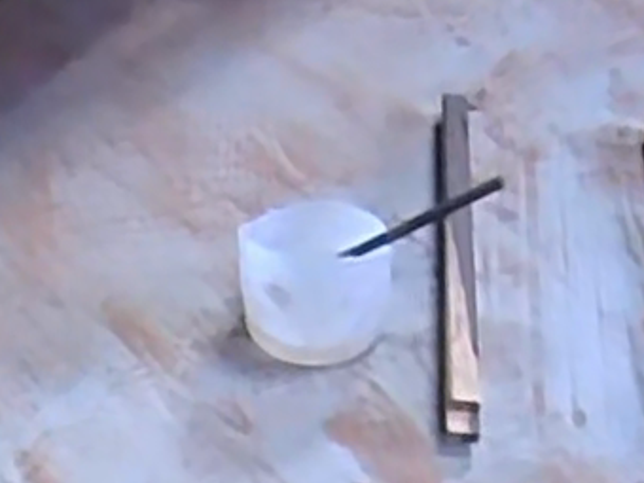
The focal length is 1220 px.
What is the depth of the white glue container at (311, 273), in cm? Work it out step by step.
Edges: (315, 198), (314, 367)
True size ≈ 11.2 cm
Size in pixels = √((315 - 314)² + (367 - 198)²) = 169 px
Distance from the camera = focal length · true size / size in pixels = 1220 · 11.2 / 169 = 80.9 cm
